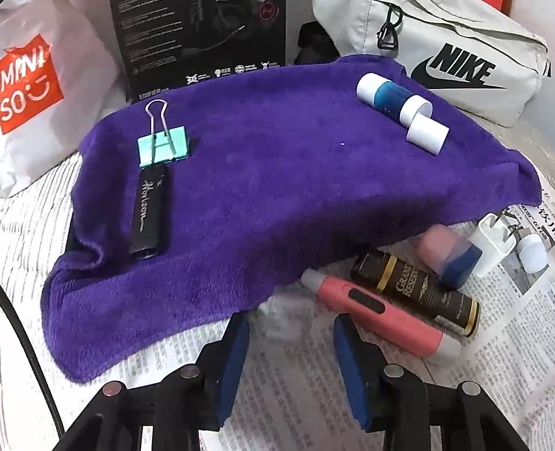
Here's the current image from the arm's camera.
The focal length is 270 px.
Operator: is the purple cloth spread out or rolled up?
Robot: spread out
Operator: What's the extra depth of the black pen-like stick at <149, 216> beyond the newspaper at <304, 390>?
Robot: 5.0 centimetres
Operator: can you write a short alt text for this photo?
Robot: a dark gripper reaches toward small items scattered on and around a purple cloth, with bags behind.
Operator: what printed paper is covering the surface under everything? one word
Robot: newspaper
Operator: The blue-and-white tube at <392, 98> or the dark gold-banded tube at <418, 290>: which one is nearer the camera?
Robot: The dark gold-banded tube
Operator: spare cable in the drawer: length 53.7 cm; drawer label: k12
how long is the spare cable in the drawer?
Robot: the spare cable is 53.7 cm long.
